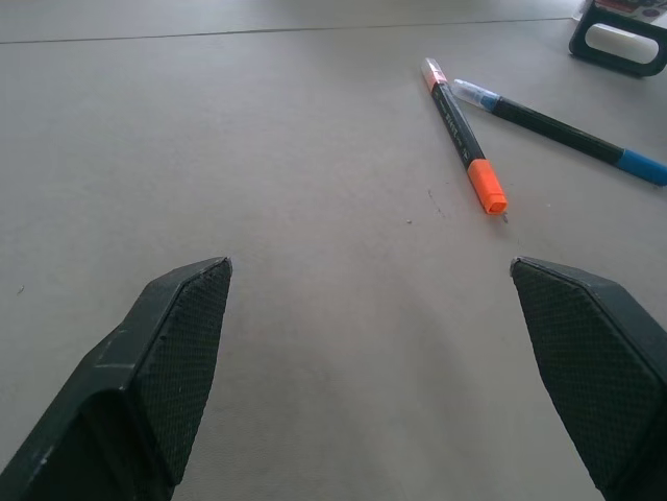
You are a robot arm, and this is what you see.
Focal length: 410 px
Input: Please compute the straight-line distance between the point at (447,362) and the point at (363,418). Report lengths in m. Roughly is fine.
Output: 0.03 m
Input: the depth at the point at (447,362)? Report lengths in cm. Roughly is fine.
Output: Roughly 13 cm from the viewpoint.
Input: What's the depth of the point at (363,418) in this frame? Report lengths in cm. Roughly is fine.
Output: Depth: 12 cm.
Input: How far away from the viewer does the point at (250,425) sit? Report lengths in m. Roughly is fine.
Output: About 0.11 m from the camera.
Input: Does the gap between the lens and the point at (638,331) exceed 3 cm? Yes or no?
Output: Yes
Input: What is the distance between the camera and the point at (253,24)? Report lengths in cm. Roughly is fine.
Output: Approximately 27 cm.
